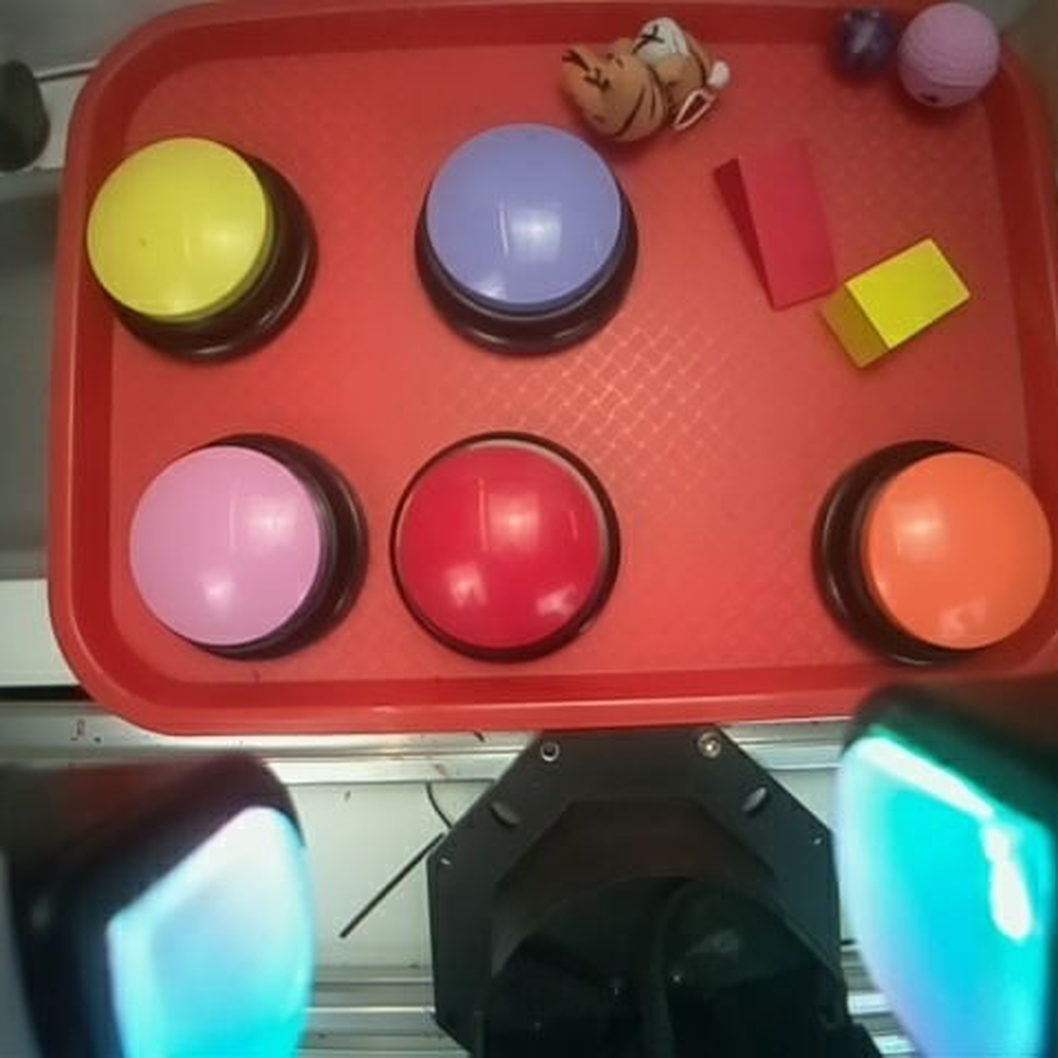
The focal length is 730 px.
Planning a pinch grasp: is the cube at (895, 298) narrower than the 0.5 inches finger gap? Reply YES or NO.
NO
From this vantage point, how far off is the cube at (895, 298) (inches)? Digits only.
11
